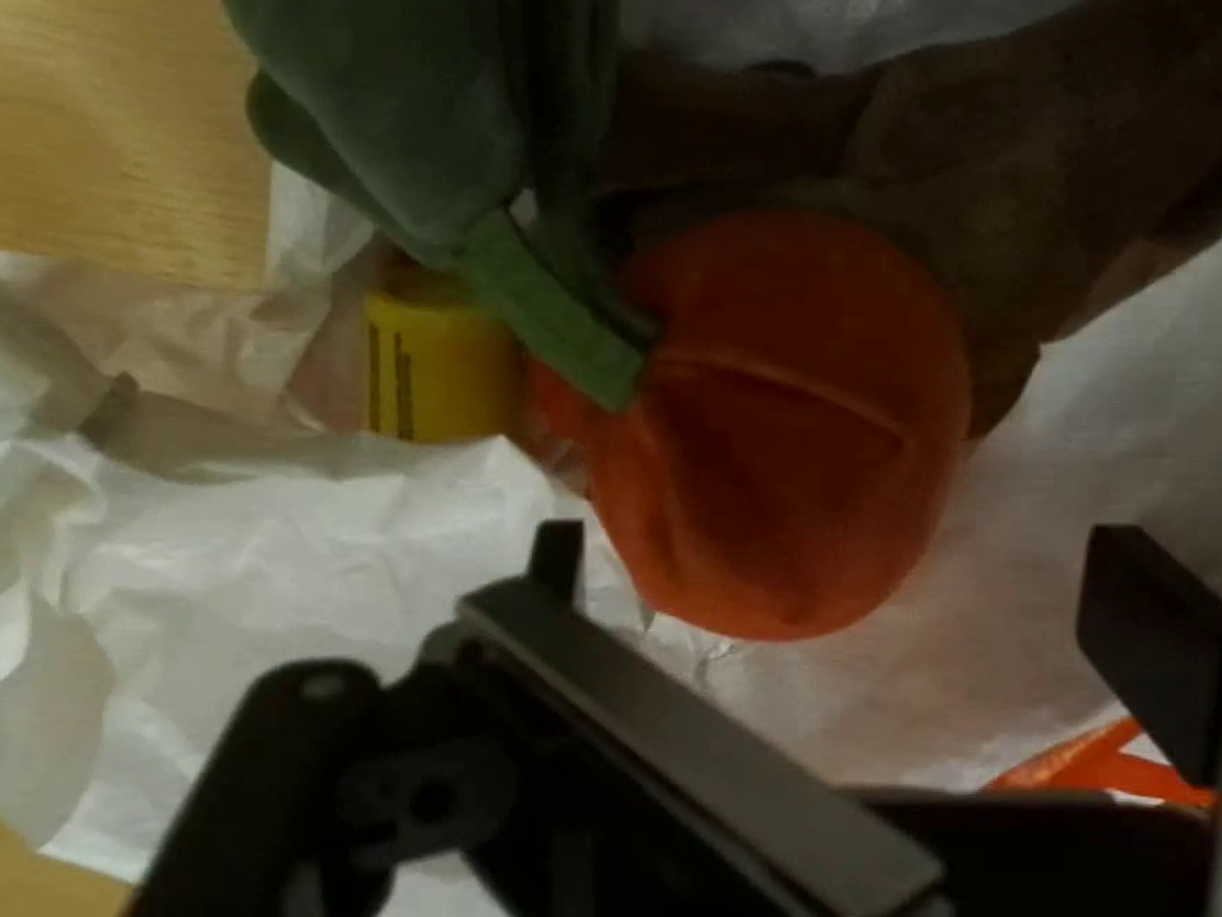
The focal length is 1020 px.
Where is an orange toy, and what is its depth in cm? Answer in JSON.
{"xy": [782, 449], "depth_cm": 18.0}
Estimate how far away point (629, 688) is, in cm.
9.9
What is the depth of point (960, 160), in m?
0.204
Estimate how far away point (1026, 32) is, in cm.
20.8
